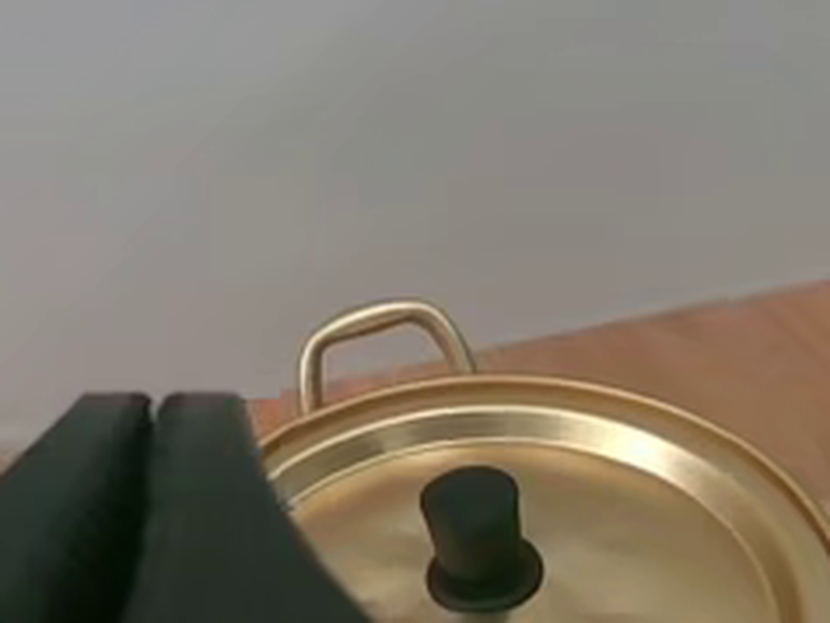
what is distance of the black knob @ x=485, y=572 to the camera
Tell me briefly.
The camera is separated from the black knob @ x=485, y=572 by 12.3 in.
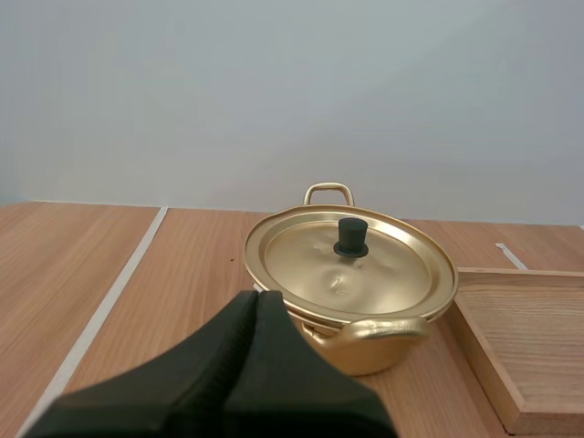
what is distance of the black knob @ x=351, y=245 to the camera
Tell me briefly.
The camera is separated from the black knob @ x=351, y=245 by 10.9 in.
